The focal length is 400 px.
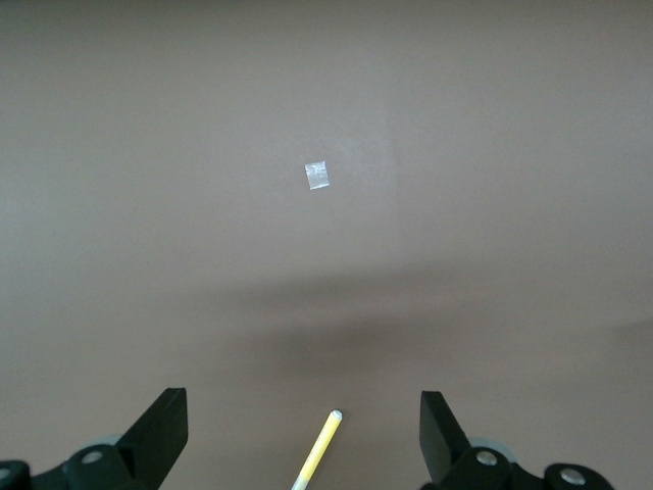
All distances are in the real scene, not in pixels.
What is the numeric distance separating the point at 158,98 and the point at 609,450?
0.712m

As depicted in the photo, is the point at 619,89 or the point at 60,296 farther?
the point at 60,296

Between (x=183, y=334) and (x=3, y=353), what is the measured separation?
0.237 meters

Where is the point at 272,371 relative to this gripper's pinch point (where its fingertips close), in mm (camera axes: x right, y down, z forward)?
(-61, 92, 335)

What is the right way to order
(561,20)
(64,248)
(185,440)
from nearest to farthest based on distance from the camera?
(185,440), (561,20), (64,248)

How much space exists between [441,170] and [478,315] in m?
0.183

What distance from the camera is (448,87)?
1.510 ft

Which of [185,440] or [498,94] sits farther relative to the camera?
[498,94]

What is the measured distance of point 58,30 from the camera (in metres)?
0.462

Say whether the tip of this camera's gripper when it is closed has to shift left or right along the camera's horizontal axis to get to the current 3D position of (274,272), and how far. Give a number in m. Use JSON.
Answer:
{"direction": "left", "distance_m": 0.057}

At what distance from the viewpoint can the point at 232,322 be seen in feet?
1.622

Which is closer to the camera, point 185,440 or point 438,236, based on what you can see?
point 185,440

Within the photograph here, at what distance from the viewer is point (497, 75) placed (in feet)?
1.501

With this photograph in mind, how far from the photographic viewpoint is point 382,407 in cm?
50.1

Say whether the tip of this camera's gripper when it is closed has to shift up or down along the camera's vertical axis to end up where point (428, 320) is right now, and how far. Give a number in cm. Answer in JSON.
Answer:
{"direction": "down", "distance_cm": 2.5}

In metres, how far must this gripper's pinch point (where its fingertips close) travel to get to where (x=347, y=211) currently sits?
0.333

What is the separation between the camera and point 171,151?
474mm

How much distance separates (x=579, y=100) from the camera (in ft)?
1.505

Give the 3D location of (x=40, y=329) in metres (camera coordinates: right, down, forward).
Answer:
(-0.370, 0.102, 0.501)

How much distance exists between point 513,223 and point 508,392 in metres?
0.214

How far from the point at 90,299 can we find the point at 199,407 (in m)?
0.195

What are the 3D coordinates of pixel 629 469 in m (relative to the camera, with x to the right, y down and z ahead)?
(0.383, 0.281, 0.504)

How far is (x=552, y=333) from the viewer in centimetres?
48.7

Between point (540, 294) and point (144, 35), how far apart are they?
1.861 ft

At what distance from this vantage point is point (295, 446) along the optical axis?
1.672 ft

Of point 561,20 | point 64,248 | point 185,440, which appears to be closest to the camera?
point 185,440

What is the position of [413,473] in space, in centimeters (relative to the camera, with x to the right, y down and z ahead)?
(10.9, 29.1, 51.0)
